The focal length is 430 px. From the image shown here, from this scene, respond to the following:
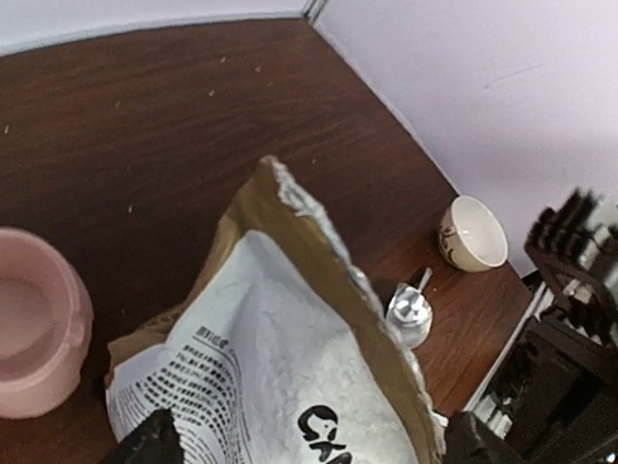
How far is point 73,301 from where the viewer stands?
30.3cm

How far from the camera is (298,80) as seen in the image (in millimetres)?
674

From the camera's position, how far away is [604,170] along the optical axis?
58.1 cm

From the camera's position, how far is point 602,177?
0.59 m

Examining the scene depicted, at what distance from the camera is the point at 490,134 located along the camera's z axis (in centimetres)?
70.2

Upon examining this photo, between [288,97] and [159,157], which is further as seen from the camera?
[288,97]

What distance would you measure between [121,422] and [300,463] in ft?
0.34

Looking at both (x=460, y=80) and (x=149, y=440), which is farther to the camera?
(x=460, y=80)

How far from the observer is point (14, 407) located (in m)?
0.26

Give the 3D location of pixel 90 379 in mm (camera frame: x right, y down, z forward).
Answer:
(-189, 130, 323)

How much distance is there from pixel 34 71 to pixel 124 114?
14.2 centimetres

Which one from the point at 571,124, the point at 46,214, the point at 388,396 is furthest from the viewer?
the point at 571,124

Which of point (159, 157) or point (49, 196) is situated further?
point (159, 157)

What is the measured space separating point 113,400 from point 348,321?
136mm

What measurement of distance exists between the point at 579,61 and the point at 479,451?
69.2 centimetres

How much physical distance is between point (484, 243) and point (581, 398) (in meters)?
0.50

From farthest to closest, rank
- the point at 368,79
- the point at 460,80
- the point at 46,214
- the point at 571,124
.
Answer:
the point at 368,79, the point at 460,80, the point at 571,124, the point at 46,214

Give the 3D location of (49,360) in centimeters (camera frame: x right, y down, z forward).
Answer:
(-19.6, 9.9, 27.2)

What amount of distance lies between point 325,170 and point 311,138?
0.192 feet

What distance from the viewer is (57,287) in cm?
31.2

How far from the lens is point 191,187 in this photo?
47.2 centimetres

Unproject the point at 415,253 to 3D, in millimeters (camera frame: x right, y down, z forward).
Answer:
(151, 31, 592)

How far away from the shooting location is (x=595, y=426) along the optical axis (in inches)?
4.77
